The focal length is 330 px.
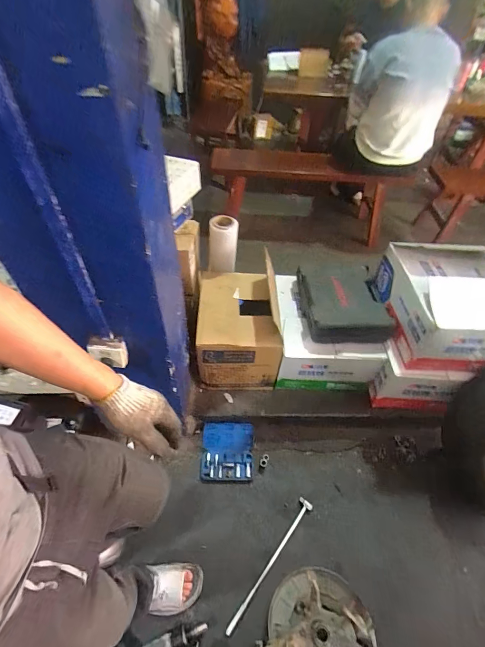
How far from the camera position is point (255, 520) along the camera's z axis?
126.8 cm

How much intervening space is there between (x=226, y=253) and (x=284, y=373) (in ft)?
1.991

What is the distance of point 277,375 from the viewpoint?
1.373 meters

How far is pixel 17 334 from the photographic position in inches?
16.33

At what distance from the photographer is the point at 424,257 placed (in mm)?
1354

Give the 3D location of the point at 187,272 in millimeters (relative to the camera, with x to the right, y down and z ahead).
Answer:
(-221, -204, 1319)

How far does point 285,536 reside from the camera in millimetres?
1227

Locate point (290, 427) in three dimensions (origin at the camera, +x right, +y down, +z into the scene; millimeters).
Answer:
(210, 452, 1438)

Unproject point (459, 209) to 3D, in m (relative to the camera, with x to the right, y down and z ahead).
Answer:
(1.446, -0.764, 2.206)

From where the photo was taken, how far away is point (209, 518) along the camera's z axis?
127.4 centimetres

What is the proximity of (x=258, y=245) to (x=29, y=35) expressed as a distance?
5.203ft

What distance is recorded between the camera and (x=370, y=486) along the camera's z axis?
1388mm

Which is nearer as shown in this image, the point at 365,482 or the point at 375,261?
the point at 365,482

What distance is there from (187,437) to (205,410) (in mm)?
139

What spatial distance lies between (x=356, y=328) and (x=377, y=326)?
0.078 metres

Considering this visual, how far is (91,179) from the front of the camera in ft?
1.871

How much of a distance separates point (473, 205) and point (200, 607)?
2.664 m

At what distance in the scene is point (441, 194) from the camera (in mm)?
2136

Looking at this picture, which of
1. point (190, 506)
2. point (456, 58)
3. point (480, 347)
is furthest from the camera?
point (456, 58)

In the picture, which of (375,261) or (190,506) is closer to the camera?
(190,506)

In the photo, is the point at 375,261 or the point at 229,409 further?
the point at 375,261

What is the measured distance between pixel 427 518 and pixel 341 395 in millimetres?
592

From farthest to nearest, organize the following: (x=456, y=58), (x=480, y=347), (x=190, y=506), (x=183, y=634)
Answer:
(x=456, y=58) → (x=190, y=506) → (x=480, y=347) → (x=183, y=634)
